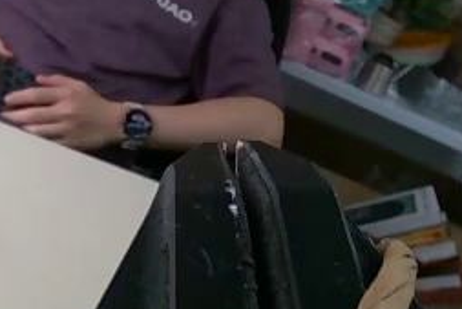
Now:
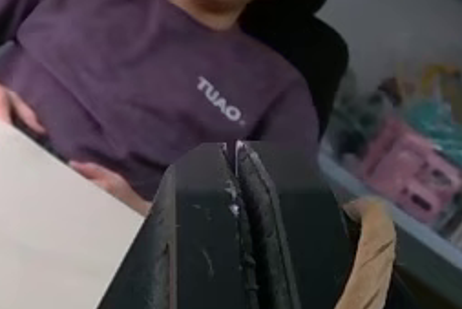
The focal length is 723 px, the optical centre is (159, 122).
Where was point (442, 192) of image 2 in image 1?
[349, 44]
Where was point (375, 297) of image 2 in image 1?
on the gripper
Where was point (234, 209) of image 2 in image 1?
on the gripper
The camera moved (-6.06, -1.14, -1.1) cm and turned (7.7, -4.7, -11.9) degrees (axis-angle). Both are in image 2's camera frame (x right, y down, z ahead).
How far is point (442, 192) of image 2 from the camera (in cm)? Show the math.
Same point in image 1: (349, 44)
Lens distortion: small
Without the rotation = (349, 44) rotated by (-7.7, 4.7, 11.9) degrees = (415, 188)
Disparity in x = 415 - 442 = -27 px
Pixels from centre = 415 - 159 = 256 px
Depth = (focal length * move right - pixels from centre * move ahead) / disparity = (723 * (-6.06) - 256 * (-1.1)) / (-27) = (-4381.38 - (-281.6)) / (-27) = -4099.78 / (-27) = 151.8 cm
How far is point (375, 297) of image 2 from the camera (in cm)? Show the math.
Same point in image 1: it moves with the camera, so can't triangulate
Depth by eye: about 6.2 cm
